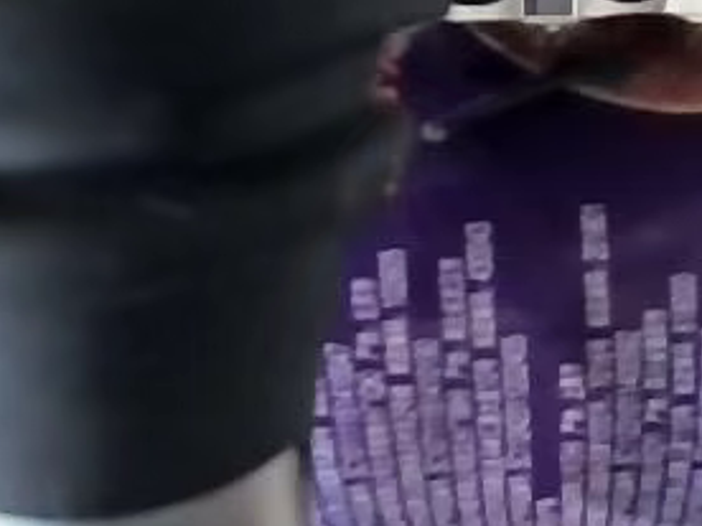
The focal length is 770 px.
1. Let me know whether the surface at (507, 181) is farther from the camera than 70 mm.
Options: Yes | No
Yes
2. please estimate depth for the surface at (476, 153)
Options: 107 mm | 199 mm
107 mm
3. From where the camera stands, is the surface at (469, 496) or the surface at (92, 191) closer?
Options: the surface at (92, 191) | the surface at (469, 496)
the surface at (92, 191)
4. The surface at (502, 496) — depth?
Options: 51 mm | 24 mm | 113 mm
113 mm
5. Looking at this photo, what's the depth of the surface at (507, 179)?
Options: 105 mm | 179 mm
105 mm
6. Please report the distance between the lens and the surface at (464, 367).
Options: 51 mm | 107 mm
107 mm
